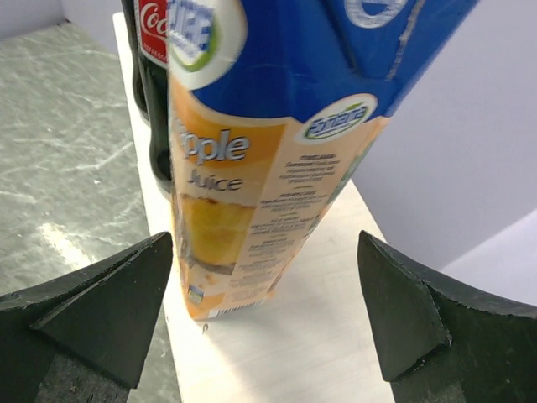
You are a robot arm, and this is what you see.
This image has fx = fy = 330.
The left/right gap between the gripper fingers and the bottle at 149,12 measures 5.8 centimetres left.
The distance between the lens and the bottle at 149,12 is 16.3 centimetres.
